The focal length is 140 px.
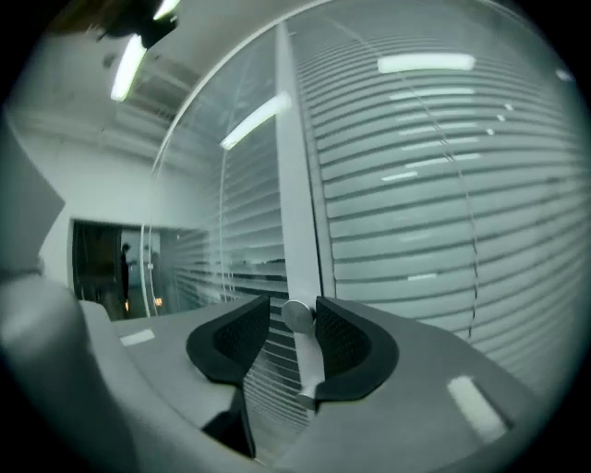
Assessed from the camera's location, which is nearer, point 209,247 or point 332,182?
point 332,182

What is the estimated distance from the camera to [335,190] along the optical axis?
14.4 centimetres

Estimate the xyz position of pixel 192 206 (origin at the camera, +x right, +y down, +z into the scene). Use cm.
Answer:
(-28.4, -7.3, 32.8)

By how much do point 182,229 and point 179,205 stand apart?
101mm

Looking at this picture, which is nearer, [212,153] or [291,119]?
[291,119]

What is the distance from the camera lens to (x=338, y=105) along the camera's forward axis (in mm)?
144

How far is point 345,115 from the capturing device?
0.14 m

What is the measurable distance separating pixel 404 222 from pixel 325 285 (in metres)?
0.10

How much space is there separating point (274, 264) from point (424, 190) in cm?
18.5

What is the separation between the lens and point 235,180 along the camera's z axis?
0.758ft

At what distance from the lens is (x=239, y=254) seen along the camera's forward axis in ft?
0.69

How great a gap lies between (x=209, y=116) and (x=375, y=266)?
0.64 meters

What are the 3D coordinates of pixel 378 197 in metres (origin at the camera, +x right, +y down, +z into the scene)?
(0.080, -0.035, 0.122)

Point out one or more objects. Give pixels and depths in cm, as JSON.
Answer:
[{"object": "small round silver knob", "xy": [296, 314], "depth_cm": 11.1}]

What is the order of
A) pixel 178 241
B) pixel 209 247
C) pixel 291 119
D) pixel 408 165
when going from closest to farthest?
pixel 408 165
pixel 291 119
pixel 209 247
pixel 178 241

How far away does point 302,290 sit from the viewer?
0.12 m

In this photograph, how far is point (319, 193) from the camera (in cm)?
14.8

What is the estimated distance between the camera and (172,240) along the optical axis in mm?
418
